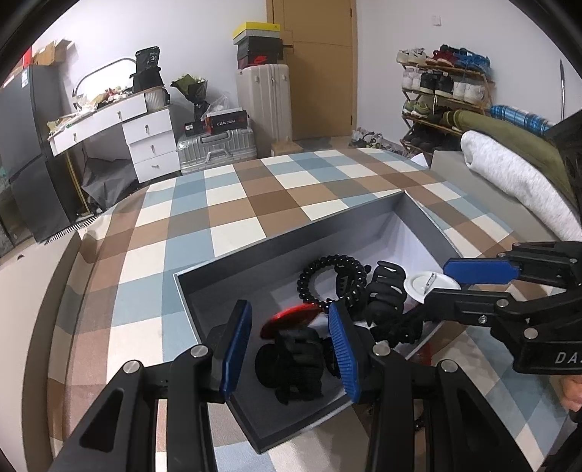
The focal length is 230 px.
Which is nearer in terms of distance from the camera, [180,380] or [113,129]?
[180,380]

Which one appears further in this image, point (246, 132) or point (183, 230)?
point (246, 132)

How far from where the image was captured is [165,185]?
428 millimetres

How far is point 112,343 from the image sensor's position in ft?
0.509

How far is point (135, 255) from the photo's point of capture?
10.12 inches

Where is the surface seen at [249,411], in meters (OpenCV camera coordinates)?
(-0.025, 0.106, 0.110)

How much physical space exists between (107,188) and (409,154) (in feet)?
7.331

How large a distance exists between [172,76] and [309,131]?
137.0 cm

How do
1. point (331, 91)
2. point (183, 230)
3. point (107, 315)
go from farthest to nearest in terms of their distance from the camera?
point (331, 91) → point (183, 230) → point (107, 315)

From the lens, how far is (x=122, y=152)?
1505mm

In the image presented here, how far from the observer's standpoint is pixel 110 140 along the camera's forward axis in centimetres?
140.3

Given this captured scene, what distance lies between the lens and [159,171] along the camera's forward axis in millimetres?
1409

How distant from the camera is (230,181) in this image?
41.5 cm

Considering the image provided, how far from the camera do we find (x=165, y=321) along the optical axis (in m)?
0.181

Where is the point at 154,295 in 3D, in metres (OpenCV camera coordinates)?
(-0.141, 0.059, 0.205)

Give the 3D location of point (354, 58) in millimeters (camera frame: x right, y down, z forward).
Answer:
(633, -1805, 1787)

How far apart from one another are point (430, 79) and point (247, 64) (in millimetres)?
1199

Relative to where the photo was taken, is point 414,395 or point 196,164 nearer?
point 414,395

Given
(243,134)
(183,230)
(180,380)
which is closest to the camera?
(180,380)

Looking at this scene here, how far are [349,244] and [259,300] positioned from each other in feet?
0.298

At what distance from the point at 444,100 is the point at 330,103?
119.7 cm

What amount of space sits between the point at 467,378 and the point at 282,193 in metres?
0.342

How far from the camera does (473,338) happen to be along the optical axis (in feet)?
0.488
